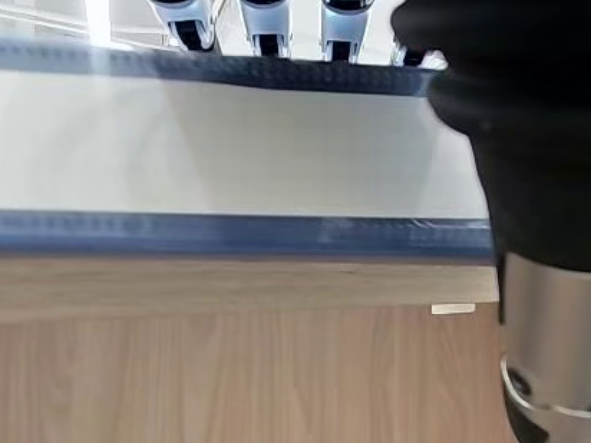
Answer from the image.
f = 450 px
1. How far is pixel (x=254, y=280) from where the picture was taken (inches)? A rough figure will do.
5 in.
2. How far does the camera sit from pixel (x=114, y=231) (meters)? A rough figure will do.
0.08 m.
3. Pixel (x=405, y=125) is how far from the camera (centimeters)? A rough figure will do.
9 cm.
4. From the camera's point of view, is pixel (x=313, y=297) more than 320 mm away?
No.
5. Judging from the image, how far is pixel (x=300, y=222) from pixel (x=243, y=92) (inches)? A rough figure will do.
1 in.
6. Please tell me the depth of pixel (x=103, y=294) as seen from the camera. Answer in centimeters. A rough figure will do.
11 cm.
